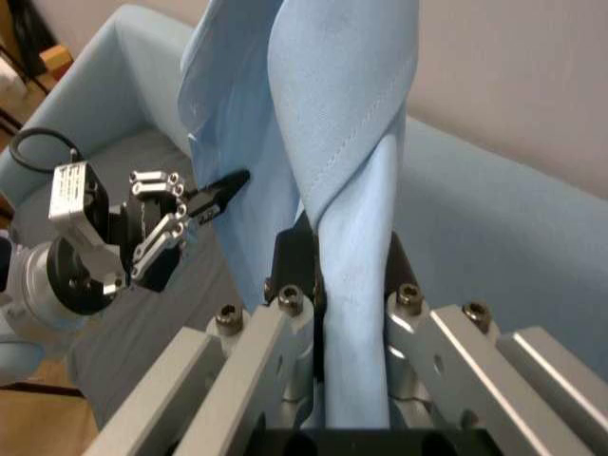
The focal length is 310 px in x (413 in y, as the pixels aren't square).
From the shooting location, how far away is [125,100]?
1.368 m

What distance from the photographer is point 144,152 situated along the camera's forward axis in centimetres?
130.1

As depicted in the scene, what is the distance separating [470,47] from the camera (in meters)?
0.512

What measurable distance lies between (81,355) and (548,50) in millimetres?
1055

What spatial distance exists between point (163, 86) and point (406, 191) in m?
0.986

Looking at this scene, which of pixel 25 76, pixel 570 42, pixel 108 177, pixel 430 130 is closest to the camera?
pixel 570 42

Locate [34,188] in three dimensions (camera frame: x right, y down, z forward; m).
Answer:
(-1.072, -0.114, 1.242)

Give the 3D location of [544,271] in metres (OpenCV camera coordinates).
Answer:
(0.378, 0.052, 0.475)

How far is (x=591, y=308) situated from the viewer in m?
0.443

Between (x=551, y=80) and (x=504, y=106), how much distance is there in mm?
68

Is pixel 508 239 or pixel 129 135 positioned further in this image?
pixel 129 135

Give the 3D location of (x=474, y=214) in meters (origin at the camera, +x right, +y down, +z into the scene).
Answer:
(0.300, -0.016, 0.531)

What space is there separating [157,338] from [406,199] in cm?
63.0

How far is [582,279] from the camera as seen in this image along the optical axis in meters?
0.445

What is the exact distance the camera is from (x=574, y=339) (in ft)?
1.527

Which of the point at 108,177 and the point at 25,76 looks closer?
the point at 108,177

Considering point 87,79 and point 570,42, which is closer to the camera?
point 570,42

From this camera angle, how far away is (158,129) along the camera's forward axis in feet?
4.617

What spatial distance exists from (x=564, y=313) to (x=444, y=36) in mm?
384

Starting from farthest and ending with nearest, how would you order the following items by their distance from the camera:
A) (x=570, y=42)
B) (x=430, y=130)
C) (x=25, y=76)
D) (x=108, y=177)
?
(x=25, y=76) > (x=108, y=177) > (x=430, y=130) > (x=570, y=42)

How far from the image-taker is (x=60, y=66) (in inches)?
109.94

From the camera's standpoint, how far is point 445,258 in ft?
1.965

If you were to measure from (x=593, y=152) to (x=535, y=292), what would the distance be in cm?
17.8
